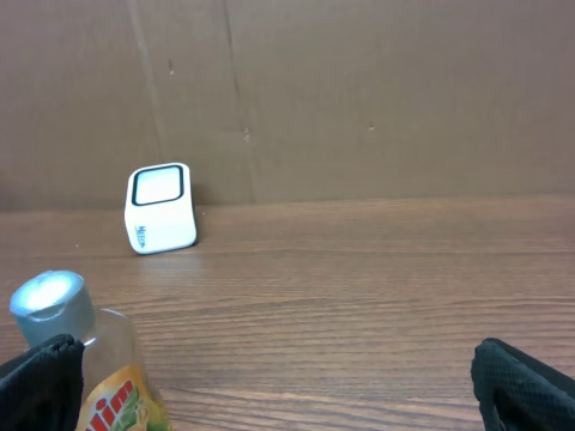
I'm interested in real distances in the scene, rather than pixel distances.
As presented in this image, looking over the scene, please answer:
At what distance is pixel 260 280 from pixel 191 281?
86mm

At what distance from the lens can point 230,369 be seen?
1.098 feet

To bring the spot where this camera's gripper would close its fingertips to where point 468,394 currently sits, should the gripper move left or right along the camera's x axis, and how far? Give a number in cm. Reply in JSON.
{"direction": "right", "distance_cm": 13.6}

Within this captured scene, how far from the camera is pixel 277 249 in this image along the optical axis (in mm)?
512

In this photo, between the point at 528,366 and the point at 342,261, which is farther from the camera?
the point at 342,261

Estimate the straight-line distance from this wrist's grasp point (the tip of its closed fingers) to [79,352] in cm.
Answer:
5.1

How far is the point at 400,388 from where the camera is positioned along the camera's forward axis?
300 millimetres

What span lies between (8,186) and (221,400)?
0.67m

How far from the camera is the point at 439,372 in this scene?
12.14 inches

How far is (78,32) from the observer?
583mm

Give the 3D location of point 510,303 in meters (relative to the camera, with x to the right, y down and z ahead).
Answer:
(0.216, 0.085, 0.373)

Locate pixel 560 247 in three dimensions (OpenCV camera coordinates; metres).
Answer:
(0.317, 0.037, 0.448)

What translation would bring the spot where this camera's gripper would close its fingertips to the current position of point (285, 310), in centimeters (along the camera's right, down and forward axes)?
(-0.2, 6.3, 30.3)

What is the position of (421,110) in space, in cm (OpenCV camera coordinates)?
(19.2, -15.1, 55.6)

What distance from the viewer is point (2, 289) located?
492 millimetres

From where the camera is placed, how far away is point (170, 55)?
577 millimetres

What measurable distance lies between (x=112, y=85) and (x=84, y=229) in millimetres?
236

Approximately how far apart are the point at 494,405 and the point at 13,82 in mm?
789

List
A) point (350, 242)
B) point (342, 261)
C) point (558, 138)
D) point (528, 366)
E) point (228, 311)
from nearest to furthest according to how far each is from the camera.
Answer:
point (528, 366)
point (228, 311)
point (342, 261)
point (350, 242)
point (558, 138)

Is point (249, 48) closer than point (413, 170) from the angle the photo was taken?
Yes

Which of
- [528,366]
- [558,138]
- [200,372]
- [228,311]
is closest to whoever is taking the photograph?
[528,366]

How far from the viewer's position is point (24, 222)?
693 mm

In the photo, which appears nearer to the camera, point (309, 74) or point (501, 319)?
point (501, 319)

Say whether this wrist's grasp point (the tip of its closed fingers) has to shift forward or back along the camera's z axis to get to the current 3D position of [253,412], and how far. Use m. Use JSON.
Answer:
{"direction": "forward", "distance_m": 0.199}

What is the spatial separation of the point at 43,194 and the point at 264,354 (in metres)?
0.60

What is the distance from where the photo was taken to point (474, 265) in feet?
1.42

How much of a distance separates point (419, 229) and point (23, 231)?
63.9cm
